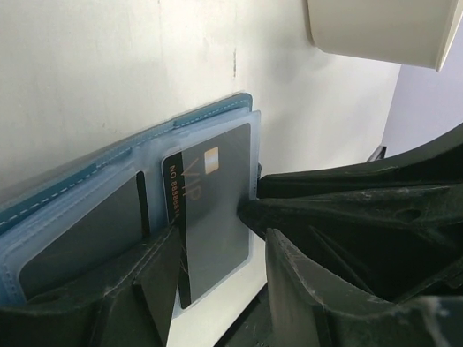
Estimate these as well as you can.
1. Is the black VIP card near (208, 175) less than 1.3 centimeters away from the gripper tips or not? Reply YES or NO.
NO
